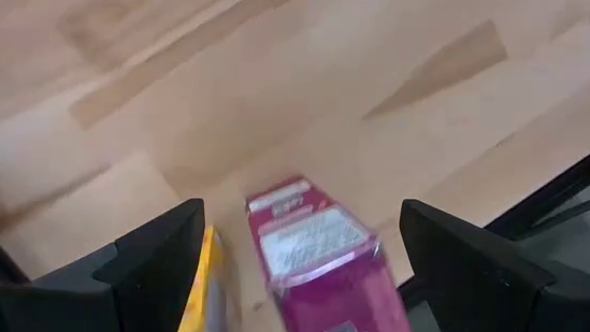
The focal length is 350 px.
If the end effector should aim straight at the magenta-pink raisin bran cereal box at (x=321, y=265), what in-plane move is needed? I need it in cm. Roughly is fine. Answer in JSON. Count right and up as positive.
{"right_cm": 1, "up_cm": -2}
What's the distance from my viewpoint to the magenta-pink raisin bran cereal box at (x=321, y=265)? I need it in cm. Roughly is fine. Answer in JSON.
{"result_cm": 12}
